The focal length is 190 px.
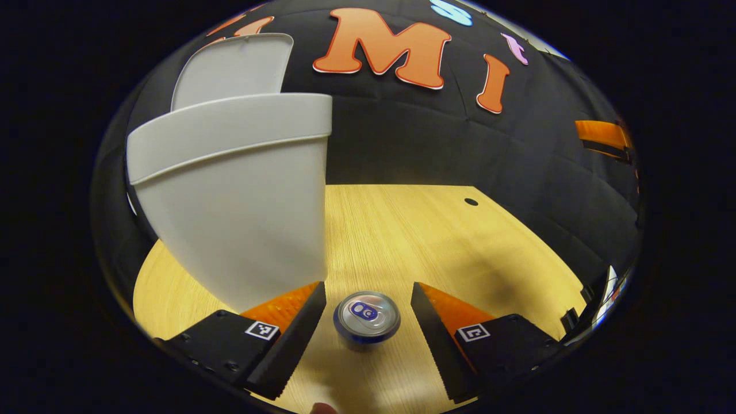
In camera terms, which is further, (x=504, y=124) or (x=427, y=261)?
(x=504, y=124)

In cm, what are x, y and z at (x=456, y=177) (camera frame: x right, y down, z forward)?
(37.6, -16.4, 70.7)

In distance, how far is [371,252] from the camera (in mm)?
377

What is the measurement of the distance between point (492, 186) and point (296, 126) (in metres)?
0.967

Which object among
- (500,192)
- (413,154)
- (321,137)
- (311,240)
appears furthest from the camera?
(500,192)

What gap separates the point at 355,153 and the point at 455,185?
47.4 centimetres

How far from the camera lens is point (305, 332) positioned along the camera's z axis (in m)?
0.088

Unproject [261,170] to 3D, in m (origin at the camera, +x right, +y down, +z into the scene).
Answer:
(-0.090, -0.039, 0.134)

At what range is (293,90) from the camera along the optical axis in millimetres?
353

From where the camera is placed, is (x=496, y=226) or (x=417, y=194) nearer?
(x=496, y=226)

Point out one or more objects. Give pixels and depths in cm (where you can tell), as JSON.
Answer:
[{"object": "wooden desktop", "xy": [402, 230], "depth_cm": 45.2}, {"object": "pop can", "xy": [366, 317]}, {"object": "white garbage bin", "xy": [236, 196], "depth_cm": 12.7}]

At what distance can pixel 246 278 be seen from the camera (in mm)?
171

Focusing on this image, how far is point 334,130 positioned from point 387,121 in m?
0.157

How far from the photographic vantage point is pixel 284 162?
0.483 feet

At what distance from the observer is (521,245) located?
1.368 ft

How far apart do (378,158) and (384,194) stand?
0.137 meters

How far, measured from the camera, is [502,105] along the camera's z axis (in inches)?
18.10

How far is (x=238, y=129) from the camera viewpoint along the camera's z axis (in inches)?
3.92
